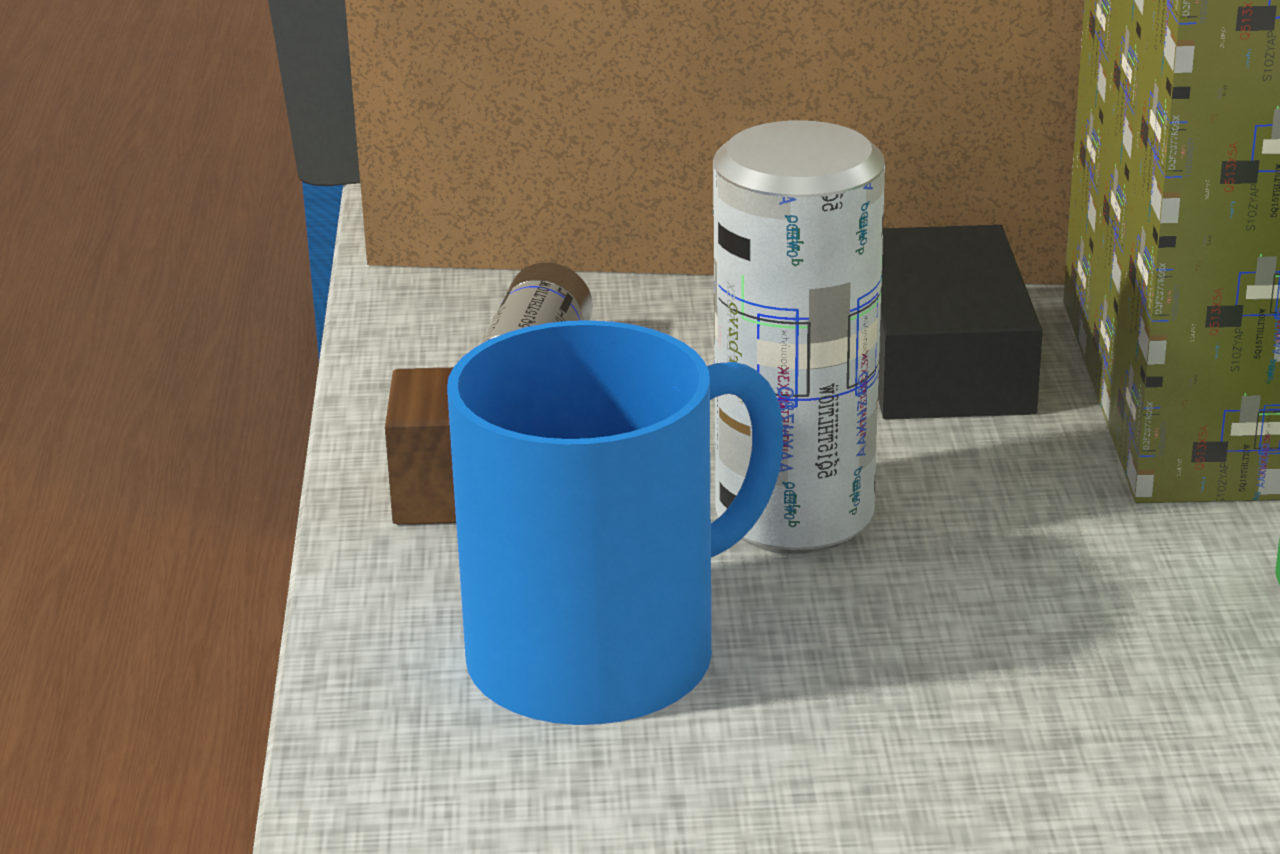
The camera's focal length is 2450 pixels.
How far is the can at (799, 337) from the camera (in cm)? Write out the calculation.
Real size: about 14.0 cm
Opposite edges: (799, 120), (799, 553)
Size in pixels = 553 - 120 = 433 px
Depth = focal length * real size / size in pixels = 2450 * 14.0 / 433 = 79.2 cm
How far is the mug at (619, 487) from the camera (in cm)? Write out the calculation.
Real size: about 11.9 cm
Opposite edges: (609, 322), (635, 717)
Size in pixels = sqrt((635 - 609)^2 + (717 - 322)^2) = 396 px
Depth = focal length * real size / size in pixels = 2450 * 11.9 / 396 = 73.6 cm
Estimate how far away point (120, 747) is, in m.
2.31
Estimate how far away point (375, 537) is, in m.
0.82
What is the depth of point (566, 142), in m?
0.97
